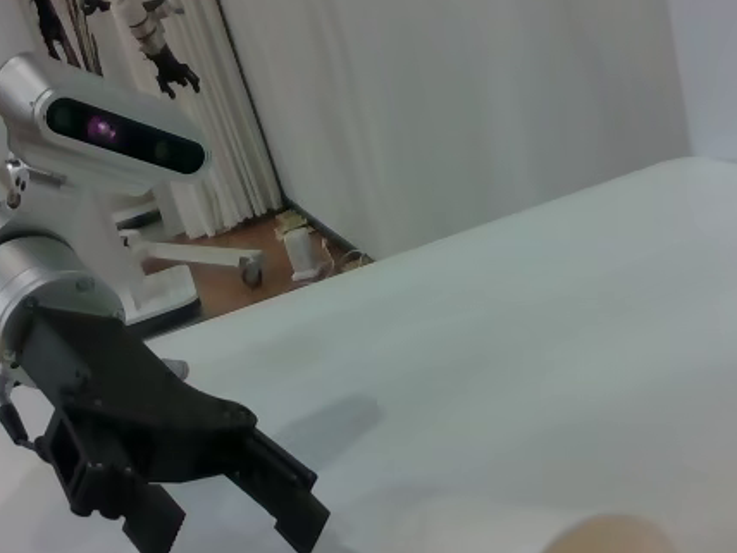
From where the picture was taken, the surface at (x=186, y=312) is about 317 centimetres away.
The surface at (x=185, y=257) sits 443 centimetres from the camera.
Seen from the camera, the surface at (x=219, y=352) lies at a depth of 73 centimetres.
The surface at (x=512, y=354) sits 60 centimetres from the camera.
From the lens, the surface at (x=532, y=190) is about 172 centimetres away.
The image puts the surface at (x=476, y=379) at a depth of 58 centimetres.
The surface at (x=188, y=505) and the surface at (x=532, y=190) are 127 centimetres apart.
